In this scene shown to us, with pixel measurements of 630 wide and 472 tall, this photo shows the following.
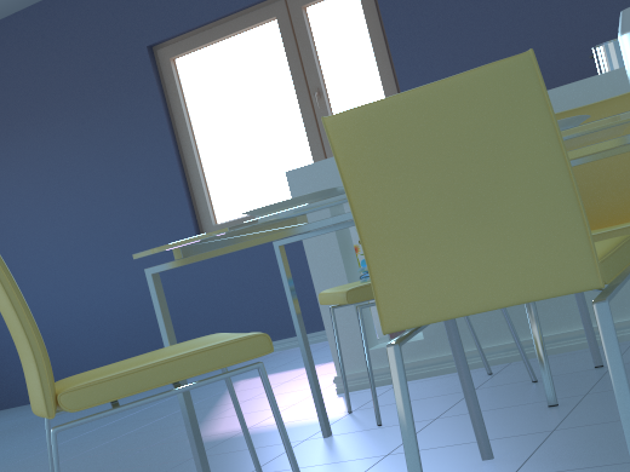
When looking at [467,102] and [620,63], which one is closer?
[467,102]

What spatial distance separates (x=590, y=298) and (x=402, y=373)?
175 centimetres

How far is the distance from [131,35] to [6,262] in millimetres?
1788

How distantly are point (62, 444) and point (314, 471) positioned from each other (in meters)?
2.10

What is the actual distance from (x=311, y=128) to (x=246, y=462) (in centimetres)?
356

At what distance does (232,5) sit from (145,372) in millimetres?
4701

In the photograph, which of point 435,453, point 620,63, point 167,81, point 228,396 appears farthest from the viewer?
point 167,81

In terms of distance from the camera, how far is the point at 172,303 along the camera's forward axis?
6.62 metres

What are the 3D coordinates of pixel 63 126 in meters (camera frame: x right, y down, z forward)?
(-1.61, -0.70, 6.84)

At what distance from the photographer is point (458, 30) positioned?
573 cm

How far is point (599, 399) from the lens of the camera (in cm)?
252

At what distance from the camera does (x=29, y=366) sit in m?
1.82

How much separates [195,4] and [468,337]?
11.5 ft

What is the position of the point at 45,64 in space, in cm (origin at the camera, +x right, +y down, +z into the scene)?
(-173, -110, 685)

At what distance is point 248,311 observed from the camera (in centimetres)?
640

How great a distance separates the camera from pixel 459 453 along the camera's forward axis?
231 centimetres

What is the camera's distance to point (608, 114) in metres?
2.88

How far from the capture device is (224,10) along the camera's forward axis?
6.28m

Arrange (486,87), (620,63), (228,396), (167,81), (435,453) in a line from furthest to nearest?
(167,81), (228,396), (620,63), (435,453), (486,87)

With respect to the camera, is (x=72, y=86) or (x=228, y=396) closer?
(x=228, y=396)

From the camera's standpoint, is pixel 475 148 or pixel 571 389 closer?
pixel 475 148

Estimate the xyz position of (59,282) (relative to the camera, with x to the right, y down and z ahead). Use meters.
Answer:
(-1.68, 0.30, 6.97)

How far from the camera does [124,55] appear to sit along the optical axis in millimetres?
6599
